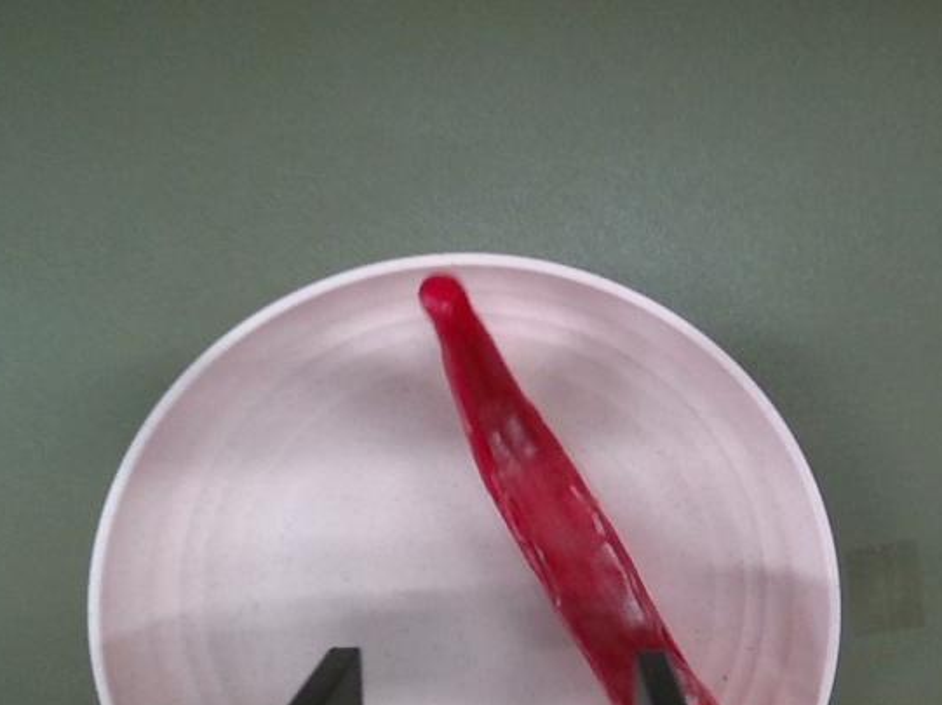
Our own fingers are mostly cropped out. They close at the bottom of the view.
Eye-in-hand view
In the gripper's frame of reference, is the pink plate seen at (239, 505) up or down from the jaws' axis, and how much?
up: 3.7 cm
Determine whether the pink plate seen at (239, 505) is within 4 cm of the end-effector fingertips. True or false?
false
